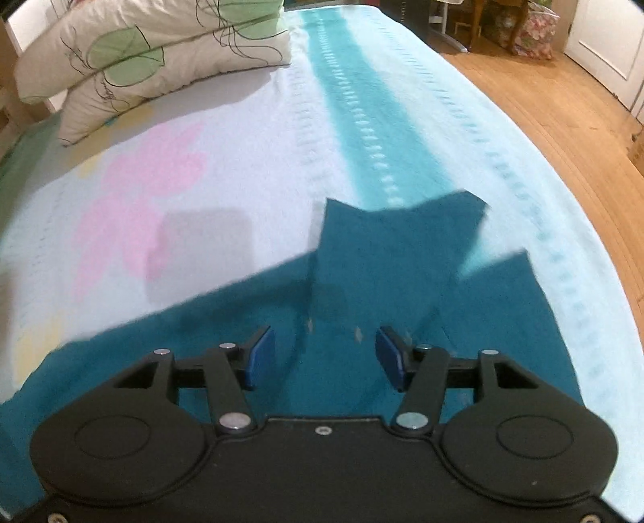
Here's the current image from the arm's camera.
Q1. What's the distance to point 153,219 from the camera position? In metres, please. Reply in plain English.
A1. I'd say 0.317m.

Q2. What's the distance to point 534,367 from the camera position? In metres, please. Reply in plain English.
A2. I'd say 0.205m.

Q3. What's the distance to the pants seen at 374,274 from the camera position? In metres, please. Reply in plain English.
A3. I'd say 0.260m.

Q4. What's the distance to point 495,369 from the camera position? In metres, please. Reply in plain English.
A4. I'd say 0.083m.

